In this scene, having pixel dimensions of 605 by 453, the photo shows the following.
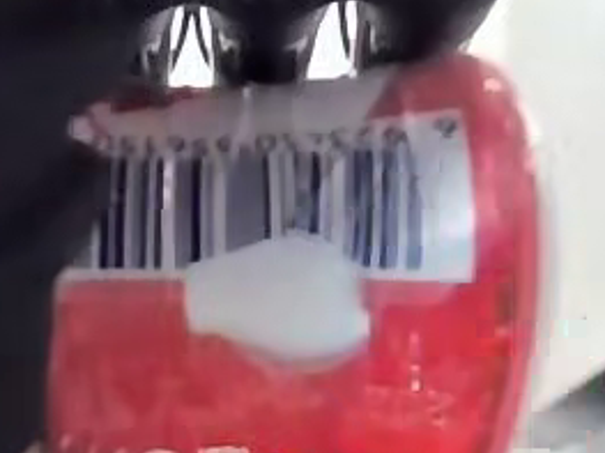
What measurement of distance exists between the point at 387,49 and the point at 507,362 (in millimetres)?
42

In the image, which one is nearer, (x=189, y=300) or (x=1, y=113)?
(x=1, y=113)

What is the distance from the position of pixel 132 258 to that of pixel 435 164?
0.037 meters

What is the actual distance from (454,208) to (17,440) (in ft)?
0.183

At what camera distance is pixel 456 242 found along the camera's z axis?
8.8 centimetres

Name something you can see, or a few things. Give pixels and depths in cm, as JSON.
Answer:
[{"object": "jar", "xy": [295, 334], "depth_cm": 8.5}]

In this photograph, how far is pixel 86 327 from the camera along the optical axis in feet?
0.270

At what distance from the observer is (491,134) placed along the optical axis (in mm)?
90

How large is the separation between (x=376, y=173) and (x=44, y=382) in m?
0.046

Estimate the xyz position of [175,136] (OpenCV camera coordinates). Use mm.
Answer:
(-16, -11, 89)

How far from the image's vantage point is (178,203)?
3.40 inches

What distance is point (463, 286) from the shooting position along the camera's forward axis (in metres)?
0.087

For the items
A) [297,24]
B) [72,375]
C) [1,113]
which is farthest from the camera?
[297,24]

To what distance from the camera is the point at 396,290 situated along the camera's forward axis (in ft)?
0.286

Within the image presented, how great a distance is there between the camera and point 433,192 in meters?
0.089

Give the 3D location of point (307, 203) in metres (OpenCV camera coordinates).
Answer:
(0.000, -0.003, 0.089)

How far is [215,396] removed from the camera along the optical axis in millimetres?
84
